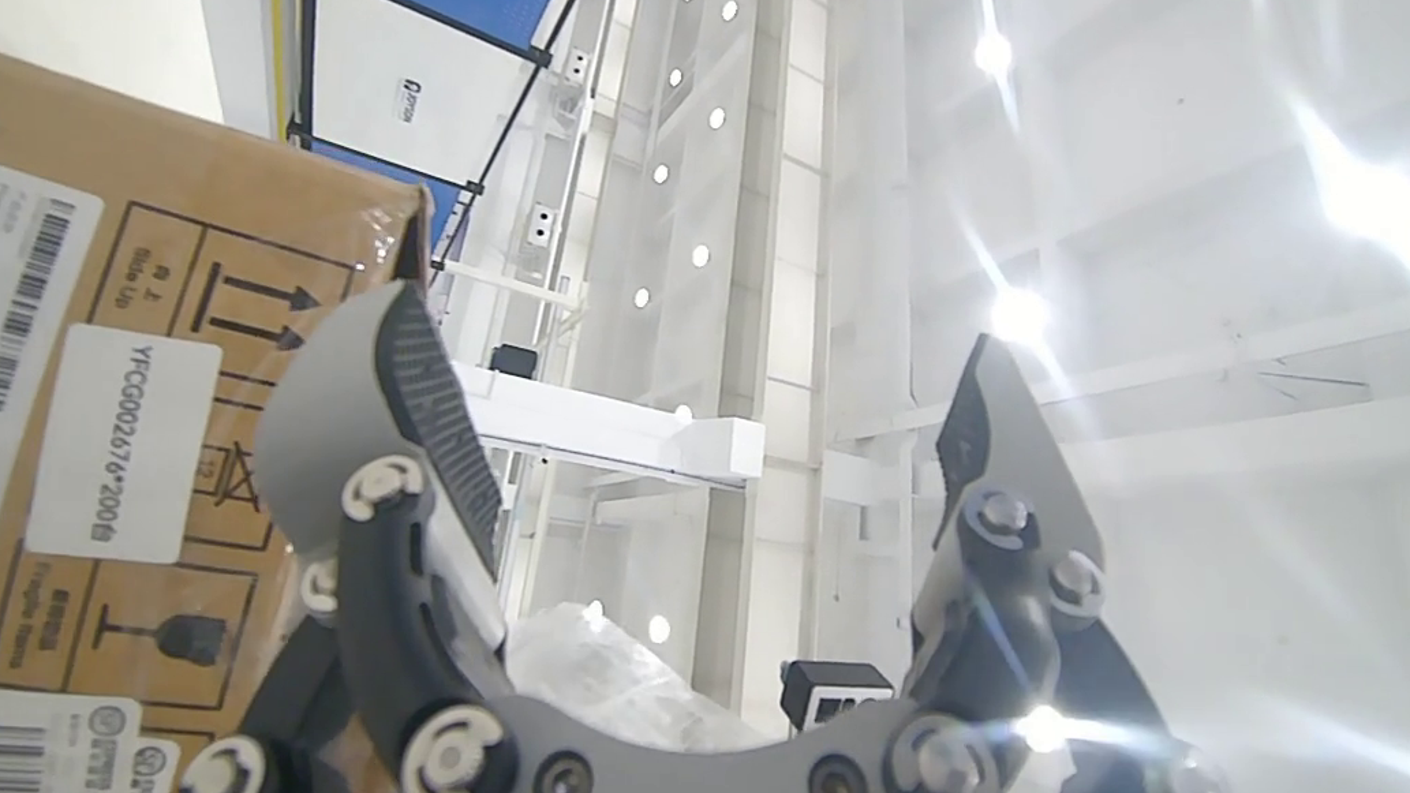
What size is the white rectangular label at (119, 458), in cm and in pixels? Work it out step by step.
Real size ≈ 4.2 cm
Edge pixels: (99, 555), (146, 336)
Apparent size = √((146 − 99)² + (555 − 336)²) = 224 px
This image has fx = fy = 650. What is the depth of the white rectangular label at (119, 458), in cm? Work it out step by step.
Distance from the camera = focal length × real size / apparent size = 650 × 4.2 / 224 = 12.2 cm
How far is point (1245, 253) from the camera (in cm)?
369.9
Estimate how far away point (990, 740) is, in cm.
6.2
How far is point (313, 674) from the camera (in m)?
0.077
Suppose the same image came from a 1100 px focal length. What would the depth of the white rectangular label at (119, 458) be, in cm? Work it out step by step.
Distance from the camera = focal length × real size / apparent size = 1100 × 4.2 / 224 = 20.6 cm
